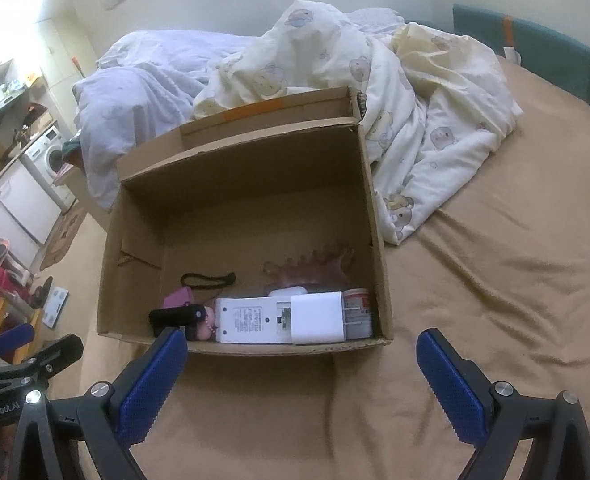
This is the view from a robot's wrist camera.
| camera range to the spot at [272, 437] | 20.2 cm |
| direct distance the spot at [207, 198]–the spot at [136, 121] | 37.0 cm |
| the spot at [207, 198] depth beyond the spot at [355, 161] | 6.4 cm |
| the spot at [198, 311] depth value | 27.4 cm |
